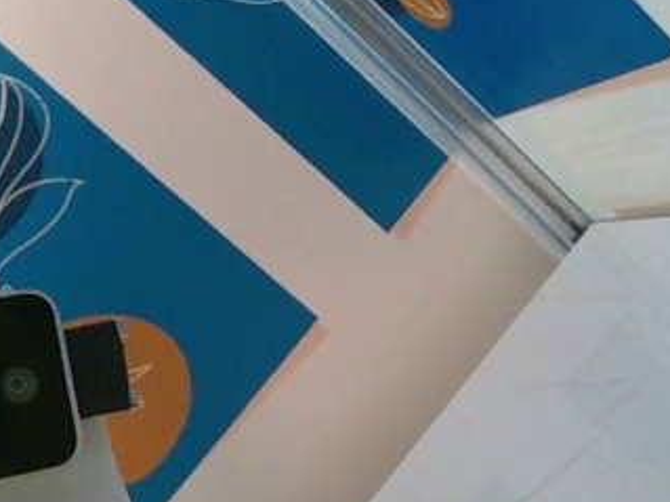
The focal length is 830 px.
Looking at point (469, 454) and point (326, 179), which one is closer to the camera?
point (469, 454)

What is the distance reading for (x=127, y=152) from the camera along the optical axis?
76.0 cm

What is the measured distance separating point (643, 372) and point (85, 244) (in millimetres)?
474

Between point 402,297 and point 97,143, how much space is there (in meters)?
0.331

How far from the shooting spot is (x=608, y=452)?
561mm

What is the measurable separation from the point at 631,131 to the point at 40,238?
0.507 metres

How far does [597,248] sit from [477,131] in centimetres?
16.1

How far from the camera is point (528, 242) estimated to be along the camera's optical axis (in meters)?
0.881

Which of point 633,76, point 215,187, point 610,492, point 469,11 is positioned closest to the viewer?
point 610,492

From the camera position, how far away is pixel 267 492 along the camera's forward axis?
789 millimetres

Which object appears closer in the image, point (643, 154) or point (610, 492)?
point (610, 492)

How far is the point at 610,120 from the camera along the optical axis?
710 mm

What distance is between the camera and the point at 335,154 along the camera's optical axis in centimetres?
82.1

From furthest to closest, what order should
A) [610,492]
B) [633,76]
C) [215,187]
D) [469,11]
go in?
1. [215,187]
2. [469,11]
3. [633,76]
4. [610,492]

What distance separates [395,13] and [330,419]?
386 mm

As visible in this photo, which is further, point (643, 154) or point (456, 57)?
point (456, 57)

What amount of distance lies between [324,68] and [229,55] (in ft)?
0.304

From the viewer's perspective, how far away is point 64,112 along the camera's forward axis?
2.441ft

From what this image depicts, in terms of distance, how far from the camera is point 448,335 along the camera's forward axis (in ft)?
2.795

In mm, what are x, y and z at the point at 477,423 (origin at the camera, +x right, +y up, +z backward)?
(119, -147, -716)

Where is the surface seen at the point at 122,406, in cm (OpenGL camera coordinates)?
(-5.1, -3.7, -19.3)

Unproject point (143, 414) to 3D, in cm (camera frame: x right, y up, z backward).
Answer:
(-18.0, -15.4, -75.5)

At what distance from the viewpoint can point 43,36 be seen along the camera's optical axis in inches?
29.17
